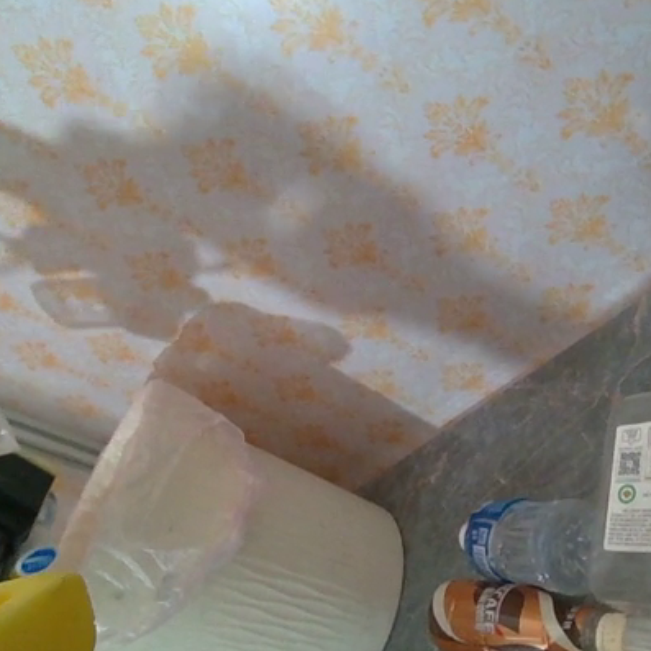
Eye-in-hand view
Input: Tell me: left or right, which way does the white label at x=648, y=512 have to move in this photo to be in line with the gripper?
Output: left
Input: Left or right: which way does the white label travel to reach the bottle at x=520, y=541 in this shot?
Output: left
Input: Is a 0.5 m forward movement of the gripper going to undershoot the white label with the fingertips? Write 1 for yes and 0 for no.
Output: 0
